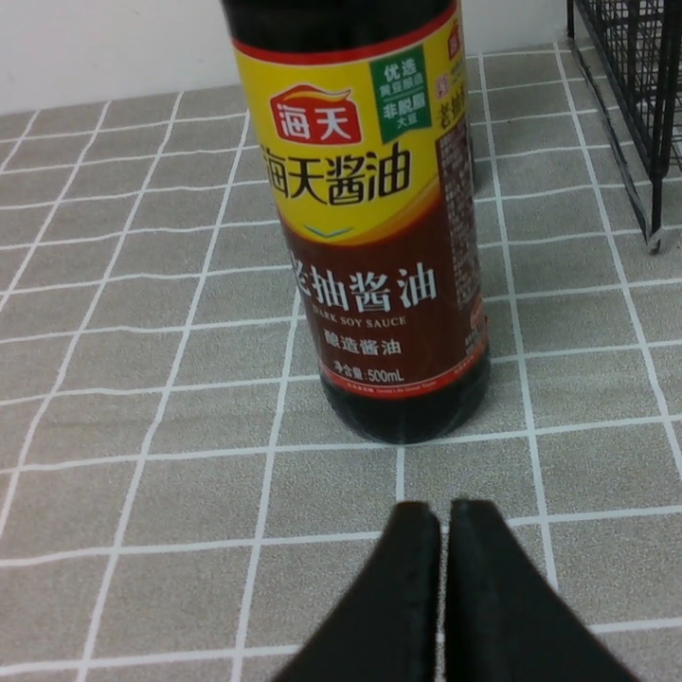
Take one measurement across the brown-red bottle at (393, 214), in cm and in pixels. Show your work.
Real size ≈ 5.9 cm
Endpoints: (280, 224), (474, 208)
Apparent size = √((474 - 280)² + (224 - 208)²) = 195 px
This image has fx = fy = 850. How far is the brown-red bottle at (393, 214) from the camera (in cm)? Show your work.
Distance from the camera = focal length · real size / apparent size = 850 · 5.9 / 195 = 25.7 cm
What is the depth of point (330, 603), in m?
0.264
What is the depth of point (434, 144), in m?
0.233
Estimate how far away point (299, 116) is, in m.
0.221
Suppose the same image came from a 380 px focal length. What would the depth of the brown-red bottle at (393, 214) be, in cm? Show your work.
Distance from the camera = focal length · real size / apparent size = 380 · 5.9 / 195 = 11.5 cm
